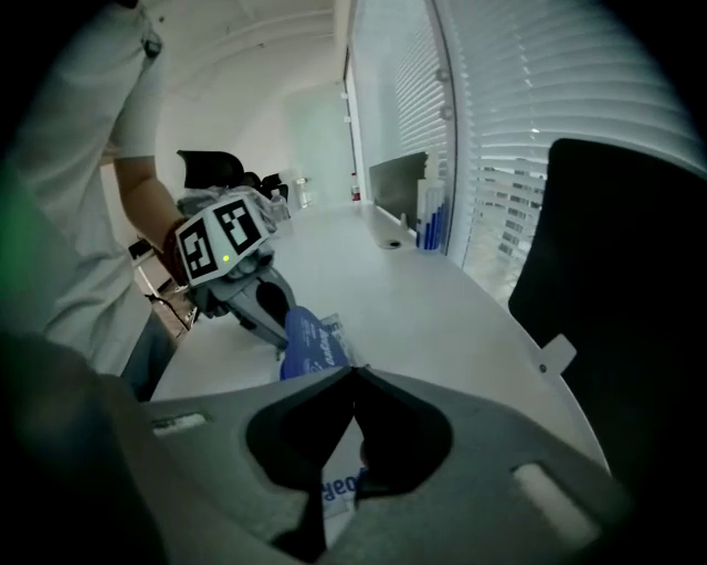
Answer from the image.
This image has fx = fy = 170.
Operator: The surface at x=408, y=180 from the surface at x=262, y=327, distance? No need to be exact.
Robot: approx 54 centimeters
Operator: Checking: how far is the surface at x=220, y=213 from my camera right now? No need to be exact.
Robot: About 13 centimeters from the camera.
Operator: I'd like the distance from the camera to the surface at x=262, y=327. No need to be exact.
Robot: Depth: 17 centimeters.
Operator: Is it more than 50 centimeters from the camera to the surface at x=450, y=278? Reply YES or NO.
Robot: NO
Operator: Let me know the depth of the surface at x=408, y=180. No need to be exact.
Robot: Its depth is about 46 centimeters.
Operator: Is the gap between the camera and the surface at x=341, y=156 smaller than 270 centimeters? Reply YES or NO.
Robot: YES
